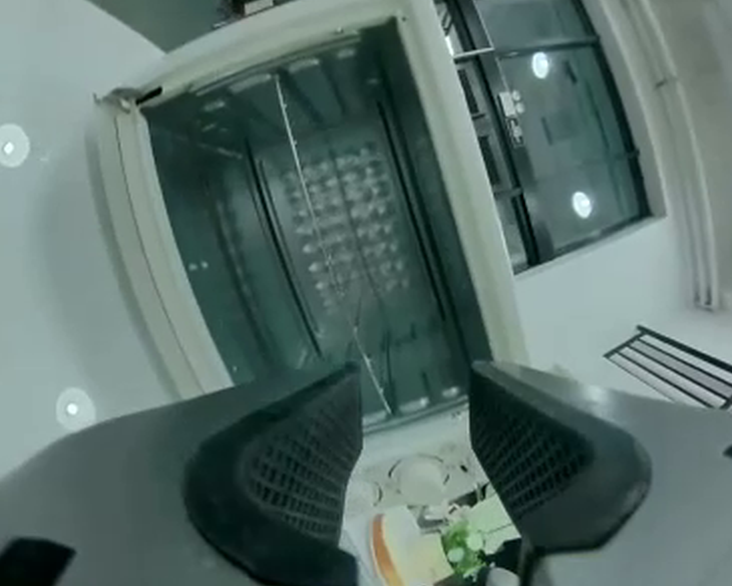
the surface at (610, 29) rearward offset from the surface at (165, 137) (feet):
5.8
farther of the surface at (191, 257) and the surface at (578, 69):
surface at (578, 69)
the surface at (494, 324) camera range (feet):
0.7
